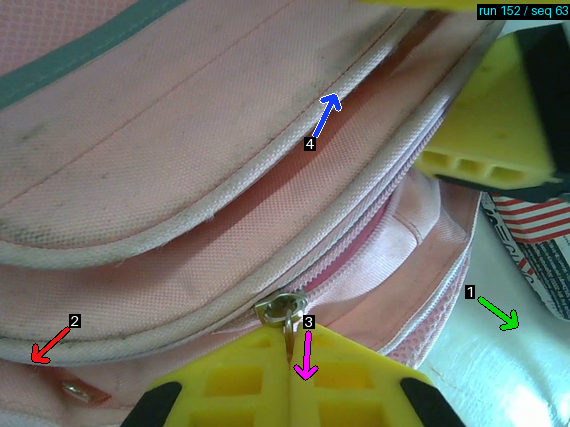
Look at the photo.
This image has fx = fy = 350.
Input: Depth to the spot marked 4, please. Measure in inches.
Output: The depth is 3.5 in.
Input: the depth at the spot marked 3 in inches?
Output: That's 2.6 in.
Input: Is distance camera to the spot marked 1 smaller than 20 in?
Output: yes
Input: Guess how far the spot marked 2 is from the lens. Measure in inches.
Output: 3.2 in, roughly.
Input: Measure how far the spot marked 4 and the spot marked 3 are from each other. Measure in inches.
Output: roughly 2.6 in
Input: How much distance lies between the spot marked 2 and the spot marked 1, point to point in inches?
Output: Around 12.4 in.
